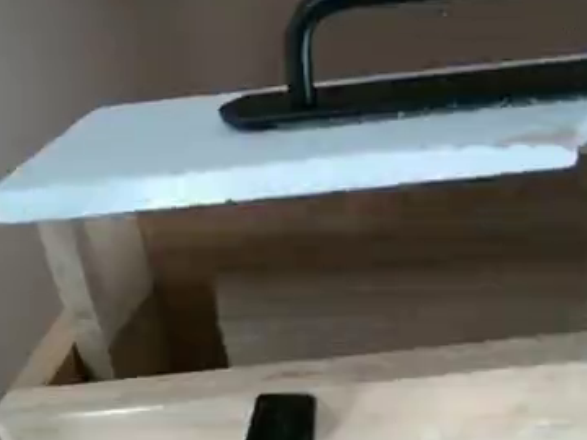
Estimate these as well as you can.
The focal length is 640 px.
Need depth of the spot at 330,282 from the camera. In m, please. About 0.214 meters from the camera.
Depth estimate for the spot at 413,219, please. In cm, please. 20.1 centimeters.
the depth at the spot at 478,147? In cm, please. It's roughly 11.7 centimeters from the lens.
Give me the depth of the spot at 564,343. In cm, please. Close to 15.1 centimeters.
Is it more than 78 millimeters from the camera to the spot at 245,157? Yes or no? yes
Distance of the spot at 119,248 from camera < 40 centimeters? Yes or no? yes
